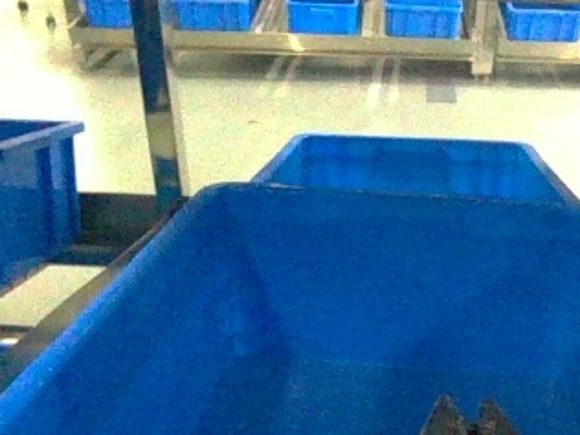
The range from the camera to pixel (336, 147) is one hundred five centimetres.
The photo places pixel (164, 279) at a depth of fifty centimetres.
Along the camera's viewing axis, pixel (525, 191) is ninety-three centimetres out.
